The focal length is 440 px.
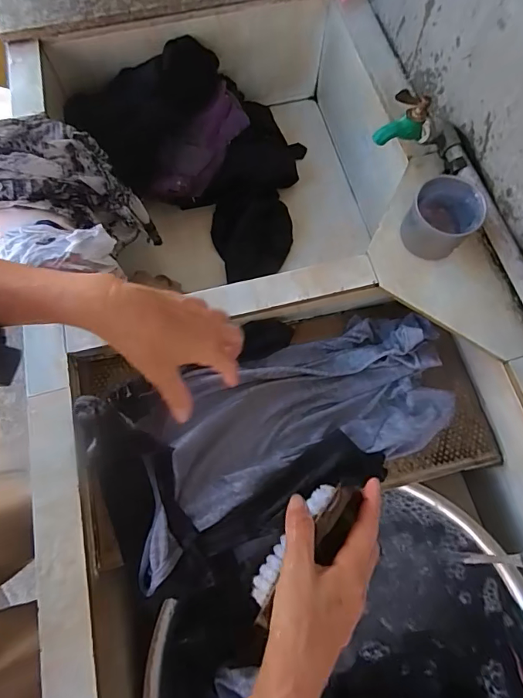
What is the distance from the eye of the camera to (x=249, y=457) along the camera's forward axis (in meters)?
0.490

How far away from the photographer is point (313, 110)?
0.827m

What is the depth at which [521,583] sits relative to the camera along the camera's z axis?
51.4 centimetres

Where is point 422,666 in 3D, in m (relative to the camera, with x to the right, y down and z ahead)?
(0.157, 0.305, 0.490)

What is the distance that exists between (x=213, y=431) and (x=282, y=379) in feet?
0.308

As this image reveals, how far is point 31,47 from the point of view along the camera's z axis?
0.565 m

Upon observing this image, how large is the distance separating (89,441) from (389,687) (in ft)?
1.236

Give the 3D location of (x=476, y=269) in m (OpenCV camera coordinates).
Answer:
(0.238, -0.097, 0.500)

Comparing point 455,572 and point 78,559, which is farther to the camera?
point 455,572

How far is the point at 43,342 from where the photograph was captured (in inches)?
17.91

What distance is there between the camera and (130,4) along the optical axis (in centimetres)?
56.8

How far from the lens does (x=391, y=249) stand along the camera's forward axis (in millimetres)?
504

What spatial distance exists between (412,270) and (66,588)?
0.465 m

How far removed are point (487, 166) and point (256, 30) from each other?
17.34 inches

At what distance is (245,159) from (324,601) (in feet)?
2.031

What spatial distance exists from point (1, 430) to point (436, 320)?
1.159m

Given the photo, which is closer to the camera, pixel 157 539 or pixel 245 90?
pixel 157 539

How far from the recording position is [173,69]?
1.897ft

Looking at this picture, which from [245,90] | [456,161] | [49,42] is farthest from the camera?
[245,90]

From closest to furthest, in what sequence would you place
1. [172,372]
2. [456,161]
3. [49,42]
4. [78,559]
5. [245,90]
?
1. [172,372]
2. [78,559]
3. [456,161]
4. [49,42]
5. [245,90]

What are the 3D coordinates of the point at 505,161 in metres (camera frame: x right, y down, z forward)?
(0.250, -0.200, 0.446)

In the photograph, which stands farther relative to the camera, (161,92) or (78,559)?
(161,92)

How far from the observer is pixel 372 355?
1.670 feet
